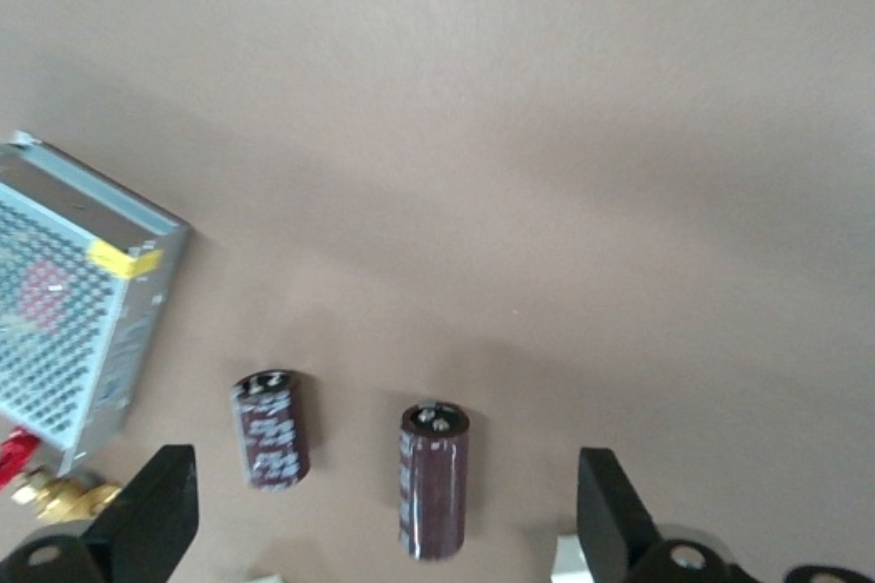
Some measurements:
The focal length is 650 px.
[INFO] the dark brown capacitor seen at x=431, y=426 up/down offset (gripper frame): Down: 1.1 inches.
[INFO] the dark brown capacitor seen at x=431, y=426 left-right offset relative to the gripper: Right: 0.5 inches.
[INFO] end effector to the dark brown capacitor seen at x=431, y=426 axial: 4.3 inches.
